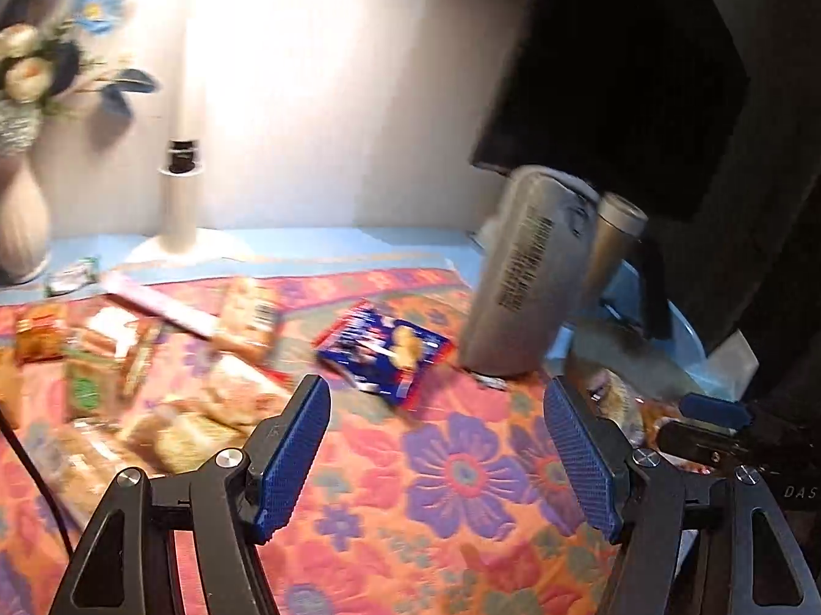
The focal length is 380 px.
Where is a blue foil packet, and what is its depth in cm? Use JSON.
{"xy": [384, 350], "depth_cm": 31.7}
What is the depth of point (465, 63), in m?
0.469
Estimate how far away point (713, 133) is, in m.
0.751
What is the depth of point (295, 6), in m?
0.319
